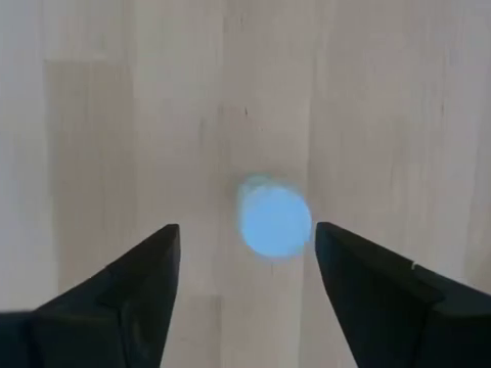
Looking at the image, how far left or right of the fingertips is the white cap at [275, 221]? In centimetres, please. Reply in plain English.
With respect to the gripper tips, the lateral displacement of the white cap at [275, 221] is 1.0cm right.
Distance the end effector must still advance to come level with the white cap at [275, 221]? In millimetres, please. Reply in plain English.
Along where the gripper points, the separation between its tips and the white cap at [275, 221] is 19mm.
